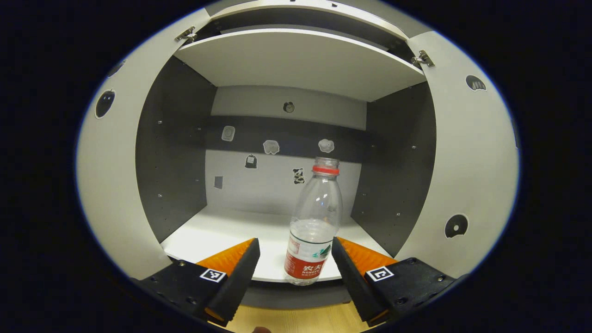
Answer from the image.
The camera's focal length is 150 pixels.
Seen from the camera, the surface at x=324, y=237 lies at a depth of 0.152 m.
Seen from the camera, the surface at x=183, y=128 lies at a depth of 0.265 m.
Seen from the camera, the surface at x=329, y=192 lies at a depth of 0.162 m.
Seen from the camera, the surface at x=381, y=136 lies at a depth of 0.348 m.
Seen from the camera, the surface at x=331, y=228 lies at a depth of 0.157 m.
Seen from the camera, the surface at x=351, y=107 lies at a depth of 0.424 m.
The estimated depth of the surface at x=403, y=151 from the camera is 0.264 m.
